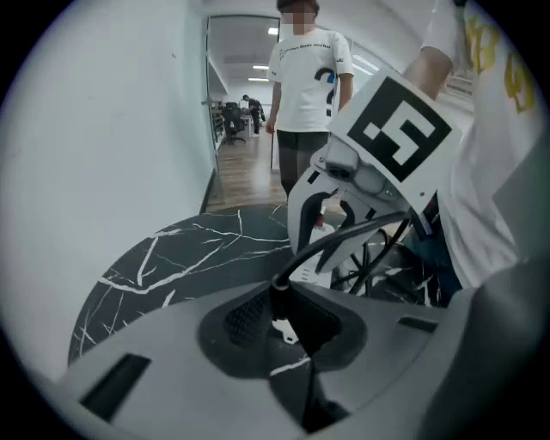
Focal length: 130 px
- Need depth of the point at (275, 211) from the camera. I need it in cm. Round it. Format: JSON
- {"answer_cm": 28}
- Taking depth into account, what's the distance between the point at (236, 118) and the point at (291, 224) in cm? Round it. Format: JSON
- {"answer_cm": 412}
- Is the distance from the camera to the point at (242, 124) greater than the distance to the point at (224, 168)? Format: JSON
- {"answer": true}
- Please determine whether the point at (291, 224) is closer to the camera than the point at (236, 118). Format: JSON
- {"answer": true}
